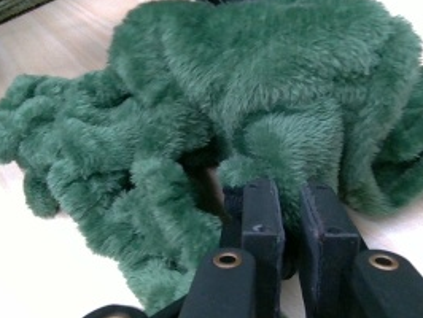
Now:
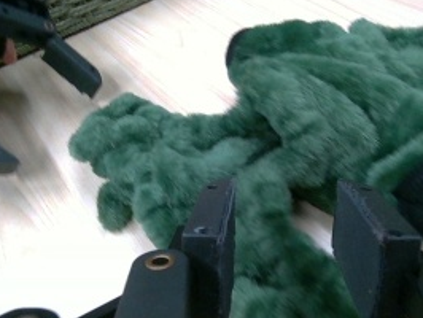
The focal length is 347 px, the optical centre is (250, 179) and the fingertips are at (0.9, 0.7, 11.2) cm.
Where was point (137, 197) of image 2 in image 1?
[51, 175]
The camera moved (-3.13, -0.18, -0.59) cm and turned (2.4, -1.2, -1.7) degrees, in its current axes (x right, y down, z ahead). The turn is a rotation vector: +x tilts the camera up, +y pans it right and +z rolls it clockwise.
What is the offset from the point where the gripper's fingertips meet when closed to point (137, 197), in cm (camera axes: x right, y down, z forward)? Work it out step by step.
In image 1: (51, 175)
Lens distortion: small
Without the rotation = (51, 175) rotated by (-2.4, 1.2, 1.7) degrees = (61, 184)
Disparity in x = 61 − 137 = -76 px
Pixels from centre = 61 − 250 = -189 px
Depth = (focal length × move right − pixels from centre × move ahead) ÷ disparity = (347 × (-3.13) − (-189) × (-0.59)) ÷ (-76) = (-1086.11 − 111.51) ÷ (-76) = -1197.62 ÷ (-76) = 15.8 cm
Right of the camera = (x − centre x) × depth ÷ focal length = (137 − 250) × 15.8 ÷ 347 = -5.1 cm
Down from the camera = (y − centre y) × depth ÷ focal length = (197 − 179) × 15.8 ÷ 347 = 0.8 cm
From the fingertips = (right, down, depth) − fingertips = (-5.1, 0.8, 15.8) − (0.9, 0.7, 11.2) = (-6.0, 0.1, 4.6) cm
Between the fingers? no
